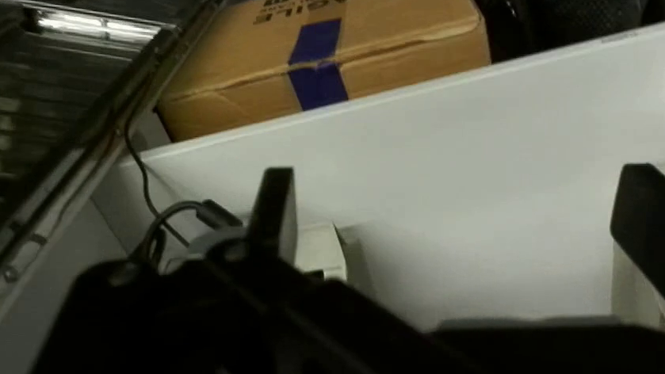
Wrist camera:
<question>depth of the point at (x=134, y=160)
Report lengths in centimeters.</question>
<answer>49.6</answer>
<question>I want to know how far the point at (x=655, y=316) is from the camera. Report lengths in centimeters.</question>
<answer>44.2</answer>
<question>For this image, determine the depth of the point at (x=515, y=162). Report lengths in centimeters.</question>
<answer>47.3</answer>
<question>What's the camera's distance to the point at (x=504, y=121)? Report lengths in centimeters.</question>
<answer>45.3</answer>
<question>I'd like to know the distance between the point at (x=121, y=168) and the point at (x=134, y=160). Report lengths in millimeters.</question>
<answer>13</answer>
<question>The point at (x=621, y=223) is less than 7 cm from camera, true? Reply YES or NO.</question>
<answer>NO.</answer>
